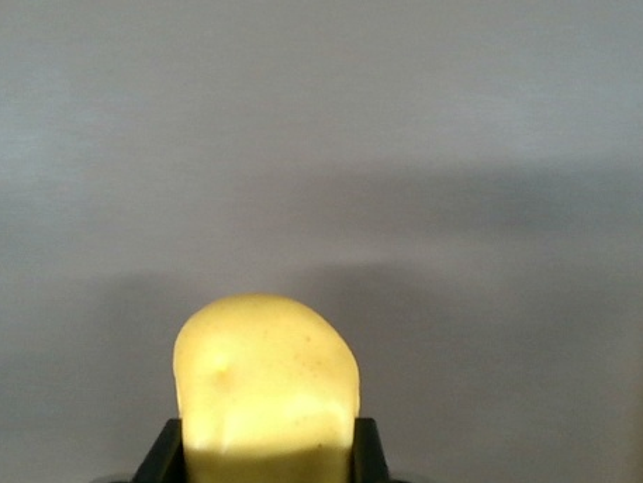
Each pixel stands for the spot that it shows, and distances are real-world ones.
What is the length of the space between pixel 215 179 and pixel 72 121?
6.6 centimetres

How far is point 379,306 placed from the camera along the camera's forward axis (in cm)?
25.4

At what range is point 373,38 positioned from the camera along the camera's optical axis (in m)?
0.24

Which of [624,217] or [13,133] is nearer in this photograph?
[13,133]

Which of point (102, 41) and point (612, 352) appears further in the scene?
point (612, 352)

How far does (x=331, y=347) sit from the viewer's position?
144 millimetres

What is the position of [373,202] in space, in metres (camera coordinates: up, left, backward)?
(0.018, -0.023, -0.248)

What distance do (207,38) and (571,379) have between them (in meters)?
0.23

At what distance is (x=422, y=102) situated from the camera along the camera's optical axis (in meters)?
0.24

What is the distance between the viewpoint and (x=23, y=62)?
231 mm

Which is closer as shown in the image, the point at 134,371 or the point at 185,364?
the point at 185,364

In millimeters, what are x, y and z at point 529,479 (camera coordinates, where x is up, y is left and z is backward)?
(-119, -104, -269)

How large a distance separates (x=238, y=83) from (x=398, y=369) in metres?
0.15

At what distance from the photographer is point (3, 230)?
0.24 metres

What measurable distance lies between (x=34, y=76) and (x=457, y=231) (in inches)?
7.80

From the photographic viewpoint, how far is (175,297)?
246mm

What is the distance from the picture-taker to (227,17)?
235 millimetres
